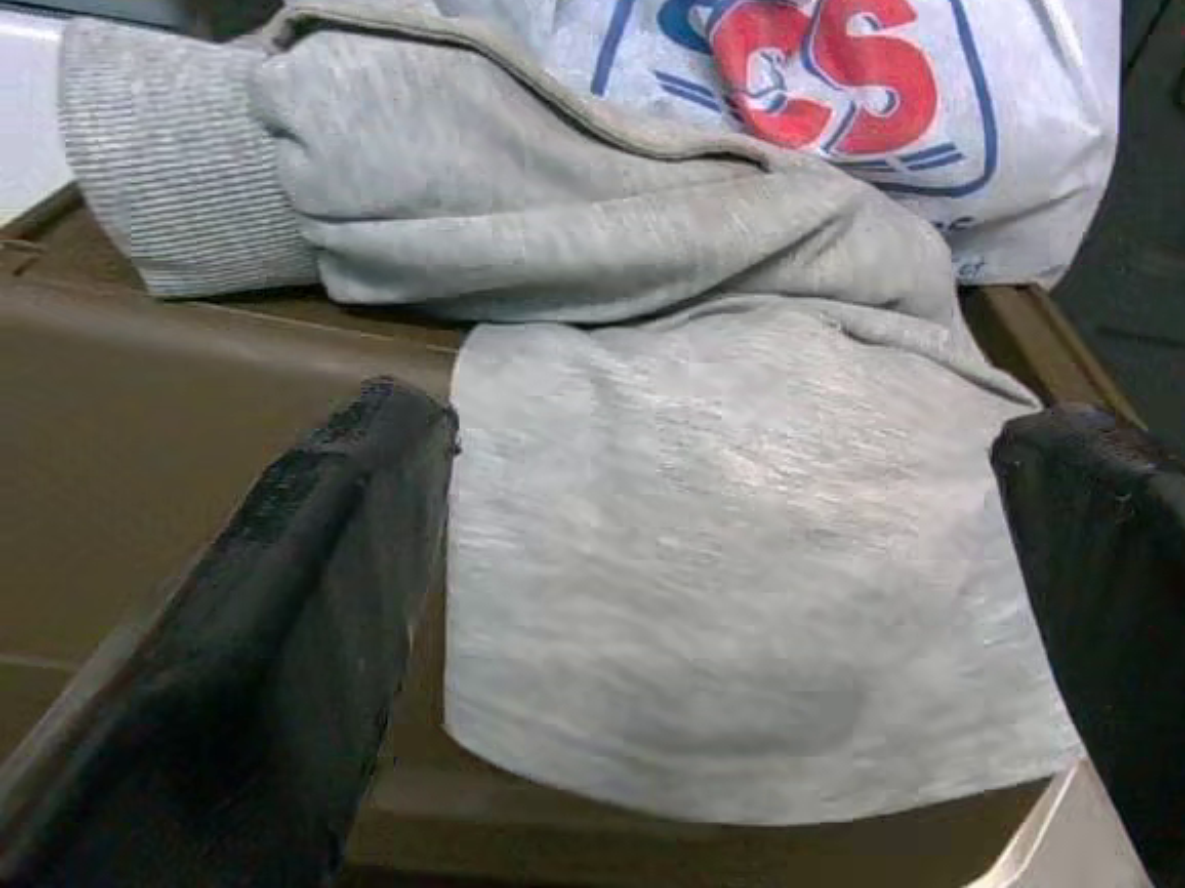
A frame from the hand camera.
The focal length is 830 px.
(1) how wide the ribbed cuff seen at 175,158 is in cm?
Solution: around 4.8cm
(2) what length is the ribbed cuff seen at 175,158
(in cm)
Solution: around 6.9cm
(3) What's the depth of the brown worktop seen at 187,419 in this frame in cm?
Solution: around 22.8cm
